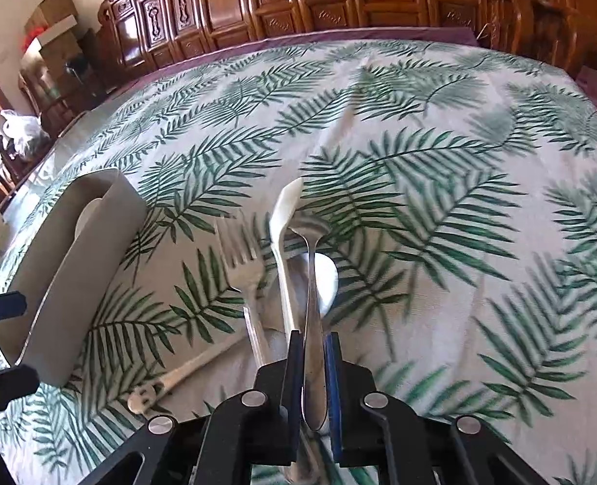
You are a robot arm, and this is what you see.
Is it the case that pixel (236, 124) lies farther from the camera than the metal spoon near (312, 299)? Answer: Yep
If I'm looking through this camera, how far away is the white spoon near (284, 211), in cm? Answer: 19.9
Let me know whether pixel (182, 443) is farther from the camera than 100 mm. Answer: Nope
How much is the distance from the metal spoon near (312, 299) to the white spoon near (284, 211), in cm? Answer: 6.4
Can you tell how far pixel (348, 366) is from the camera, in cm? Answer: 9.6
